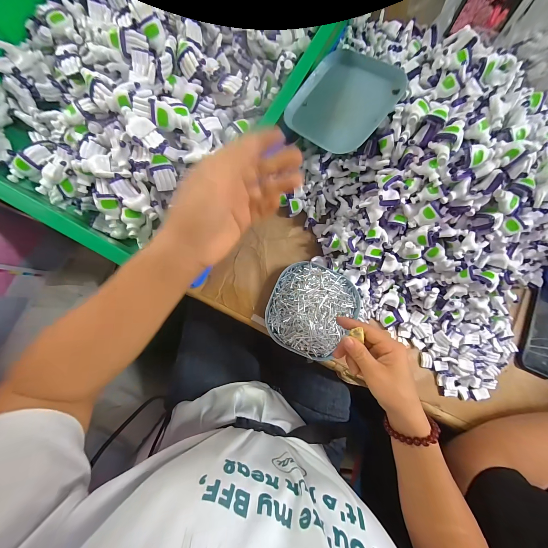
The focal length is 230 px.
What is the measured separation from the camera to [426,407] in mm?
412

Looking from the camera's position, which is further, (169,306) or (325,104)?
(325,104)

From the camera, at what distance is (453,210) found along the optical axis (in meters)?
0.322

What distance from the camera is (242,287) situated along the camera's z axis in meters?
0.402

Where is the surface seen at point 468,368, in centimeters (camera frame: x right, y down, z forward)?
(32.8, 15.9, 39.3)

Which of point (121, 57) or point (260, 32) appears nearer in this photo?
point (121, 57)

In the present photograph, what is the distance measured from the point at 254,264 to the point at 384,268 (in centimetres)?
21.4

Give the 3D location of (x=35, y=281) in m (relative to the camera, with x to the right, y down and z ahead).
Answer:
(-0.437, 0.014, 0.426)

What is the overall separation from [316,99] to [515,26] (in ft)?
1.179

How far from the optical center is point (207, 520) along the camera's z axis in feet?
0.520

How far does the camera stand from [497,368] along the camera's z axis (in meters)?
0.410

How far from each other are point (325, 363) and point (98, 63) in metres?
0.517

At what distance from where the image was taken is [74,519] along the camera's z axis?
151 millimetres

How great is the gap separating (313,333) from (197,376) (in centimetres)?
25.2

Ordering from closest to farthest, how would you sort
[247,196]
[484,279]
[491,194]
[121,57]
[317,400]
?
1. [247,196]
2. [121,57]
3. [491,194]
4. [484,279]
5. [317,400]

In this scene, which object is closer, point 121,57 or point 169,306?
point 169,306

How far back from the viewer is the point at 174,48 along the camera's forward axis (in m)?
0.284

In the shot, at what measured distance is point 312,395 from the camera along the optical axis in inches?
17.73

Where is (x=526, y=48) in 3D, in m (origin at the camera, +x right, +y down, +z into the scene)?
(0.434, -0.386, 0.400)

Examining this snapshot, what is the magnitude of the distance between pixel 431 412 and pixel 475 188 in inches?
14.65

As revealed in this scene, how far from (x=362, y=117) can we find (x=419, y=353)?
402 millimetres

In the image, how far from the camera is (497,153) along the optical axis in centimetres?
29.2

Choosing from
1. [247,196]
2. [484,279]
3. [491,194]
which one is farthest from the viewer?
[484,279]
